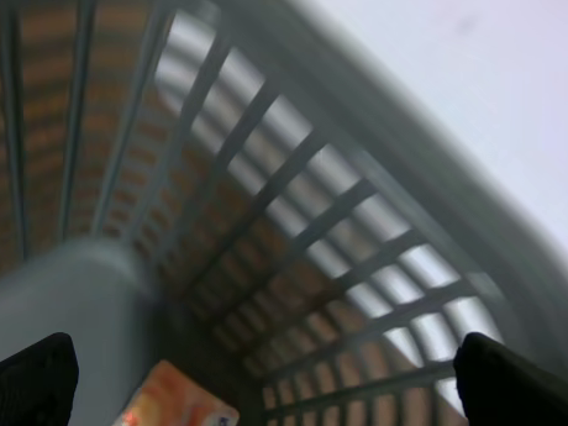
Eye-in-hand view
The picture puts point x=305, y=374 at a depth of 11.5 inches.
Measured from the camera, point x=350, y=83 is 7.6 inches away.
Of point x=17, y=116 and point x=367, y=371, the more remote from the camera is point x=367, y=371.
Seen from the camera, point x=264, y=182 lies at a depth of 9.3 inches.
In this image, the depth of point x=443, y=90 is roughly 13.1 inches.
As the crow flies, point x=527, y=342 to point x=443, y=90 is 8.5 inches.
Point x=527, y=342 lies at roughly 7.5 inches from the camera.
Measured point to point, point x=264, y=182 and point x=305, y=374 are 5.9 inches apart.
